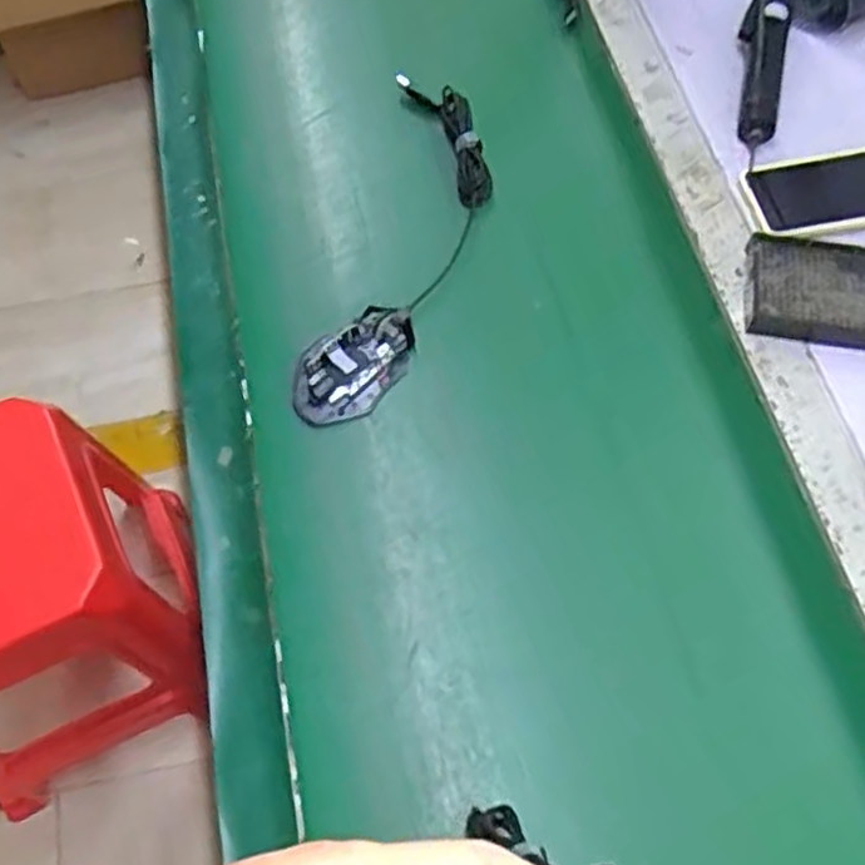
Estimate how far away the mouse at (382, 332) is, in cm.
73.9
